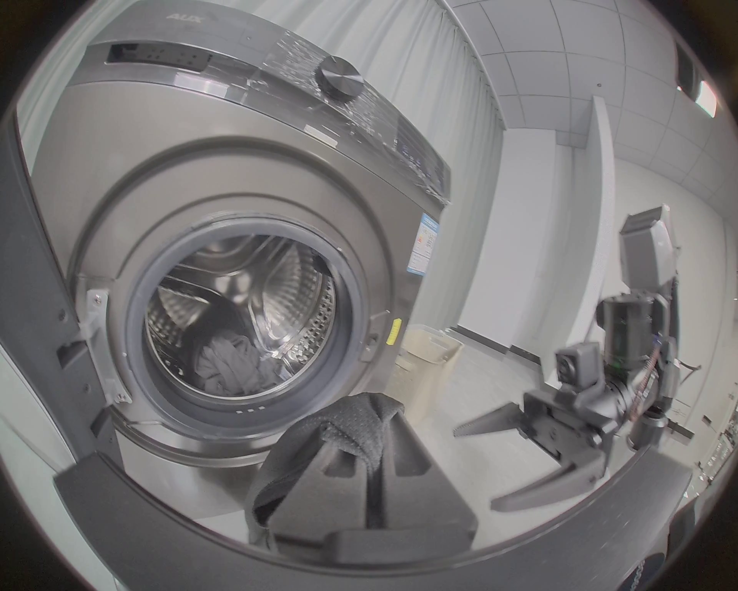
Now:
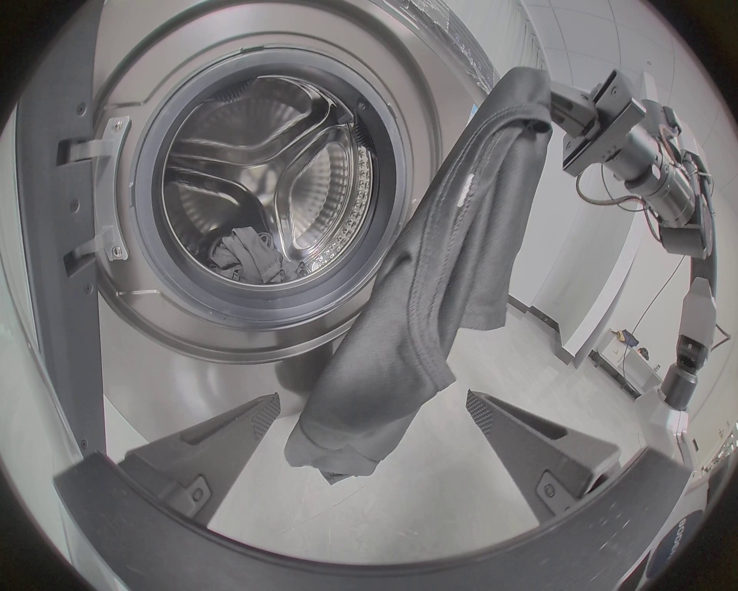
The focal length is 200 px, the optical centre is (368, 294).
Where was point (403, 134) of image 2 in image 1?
[356, 267]
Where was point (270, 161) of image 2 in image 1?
[240, 268]
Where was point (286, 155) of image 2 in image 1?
[255, 261]
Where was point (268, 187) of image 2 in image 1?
[241, 288]
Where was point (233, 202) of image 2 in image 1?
[210, 304]
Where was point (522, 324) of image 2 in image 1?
[504, 367]
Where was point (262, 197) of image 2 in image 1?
[236, 298]
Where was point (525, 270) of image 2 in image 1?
[499, 313]
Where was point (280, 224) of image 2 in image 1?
[256, 322]
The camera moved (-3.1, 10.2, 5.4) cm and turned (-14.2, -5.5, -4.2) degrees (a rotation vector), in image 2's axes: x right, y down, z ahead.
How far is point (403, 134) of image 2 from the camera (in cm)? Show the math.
Same point in image 1: (356, 267)
Lens distortion: too large to triangulate
Depth ≈ 21.7 cm
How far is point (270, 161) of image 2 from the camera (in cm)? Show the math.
Same point in image 1: (240, 268)
Lens distortion: too large to triangulate
Depth ≈ 35.9 cm
